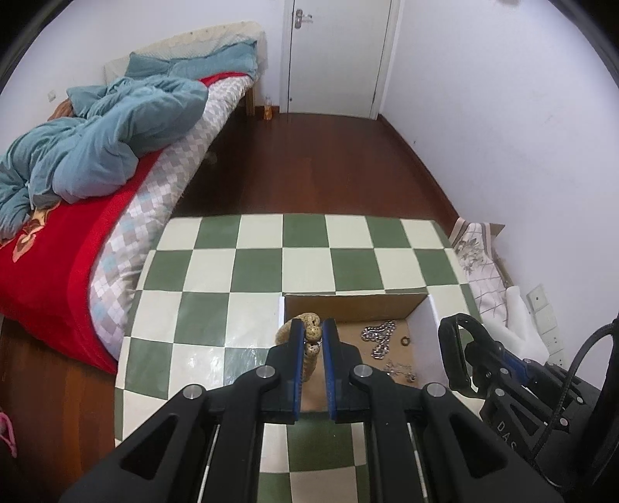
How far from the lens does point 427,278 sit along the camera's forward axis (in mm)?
365

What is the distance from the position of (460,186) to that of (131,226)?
1.36m

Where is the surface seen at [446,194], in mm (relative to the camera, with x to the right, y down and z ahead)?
(776, -390, 1167)

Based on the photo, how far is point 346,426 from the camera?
0.752 feet

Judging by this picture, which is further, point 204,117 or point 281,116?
point 281,116

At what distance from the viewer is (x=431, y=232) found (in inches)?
17.07

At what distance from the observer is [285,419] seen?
0.199 ft

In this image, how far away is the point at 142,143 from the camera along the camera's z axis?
40.0 cm

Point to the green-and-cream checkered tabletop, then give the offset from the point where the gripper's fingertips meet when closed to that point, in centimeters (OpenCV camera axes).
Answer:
[217, 286], offset (-13.7, 0.0, 19.6)

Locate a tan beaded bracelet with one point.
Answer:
[312,333]

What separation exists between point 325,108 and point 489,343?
2312mm

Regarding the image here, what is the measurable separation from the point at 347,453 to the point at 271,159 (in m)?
1.46

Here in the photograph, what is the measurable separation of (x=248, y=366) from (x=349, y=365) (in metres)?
0.23

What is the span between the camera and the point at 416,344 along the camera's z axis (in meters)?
0.28

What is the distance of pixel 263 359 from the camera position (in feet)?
0.90

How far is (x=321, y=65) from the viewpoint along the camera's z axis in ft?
4.98

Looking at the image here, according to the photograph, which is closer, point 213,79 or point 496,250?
point 496,250

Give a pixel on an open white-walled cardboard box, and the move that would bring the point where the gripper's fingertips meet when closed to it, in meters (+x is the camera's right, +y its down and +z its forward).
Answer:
[422,315], offset (0.141, 0.033, 0.143)

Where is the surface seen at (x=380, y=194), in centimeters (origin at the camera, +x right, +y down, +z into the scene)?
(38.0, -37.3, 123.1)

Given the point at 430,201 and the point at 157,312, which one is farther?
the point at 430,201
